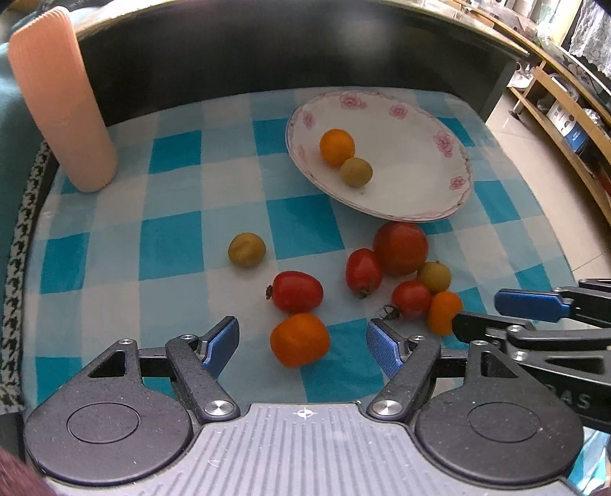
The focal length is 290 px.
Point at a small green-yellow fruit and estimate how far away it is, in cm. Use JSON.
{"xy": [356, 172], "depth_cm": 23.2}
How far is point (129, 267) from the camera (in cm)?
20.1
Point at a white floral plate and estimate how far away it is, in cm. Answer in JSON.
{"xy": [420, 183], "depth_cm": 25.8}
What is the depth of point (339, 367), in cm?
18.7
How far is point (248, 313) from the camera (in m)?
0.20
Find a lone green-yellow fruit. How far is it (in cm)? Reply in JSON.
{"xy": [246, 249], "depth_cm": 19.9}
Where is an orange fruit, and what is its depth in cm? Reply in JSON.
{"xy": [337, 147], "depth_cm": 23.7}
